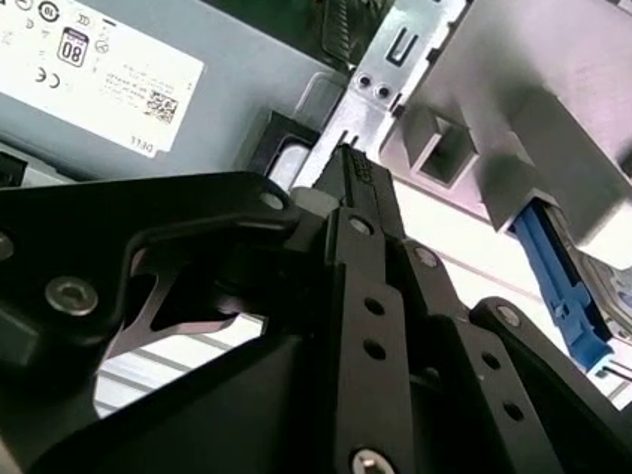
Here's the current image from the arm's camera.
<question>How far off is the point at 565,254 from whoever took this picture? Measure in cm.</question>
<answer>Somewhere near 31.3cm.</answer>
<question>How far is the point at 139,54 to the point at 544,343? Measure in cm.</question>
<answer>That's roughly 15.6cm.</answer>
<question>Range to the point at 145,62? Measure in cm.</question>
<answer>That's 19.9cm.</answer>
